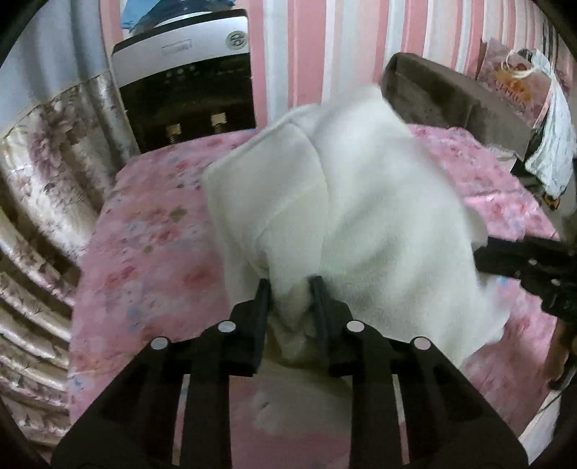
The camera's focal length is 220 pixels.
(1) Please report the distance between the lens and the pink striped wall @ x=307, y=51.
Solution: 0.647 m
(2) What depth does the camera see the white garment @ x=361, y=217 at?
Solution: 0.121 m
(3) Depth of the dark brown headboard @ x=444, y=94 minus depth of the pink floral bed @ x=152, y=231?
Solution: 0.254 m
